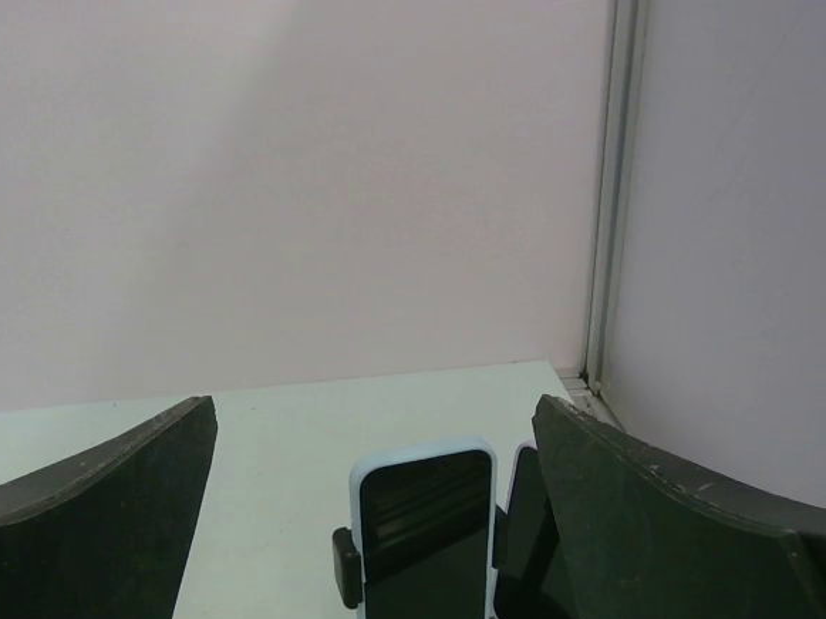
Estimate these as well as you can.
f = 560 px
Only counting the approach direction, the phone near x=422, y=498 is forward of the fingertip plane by 2.7 centimetres.
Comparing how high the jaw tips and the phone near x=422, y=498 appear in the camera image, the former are higher.
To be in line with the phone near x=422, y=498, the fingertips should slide 2.4 centimetres to the right.
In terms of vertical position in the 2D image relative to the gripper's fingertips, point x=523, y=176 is further up.
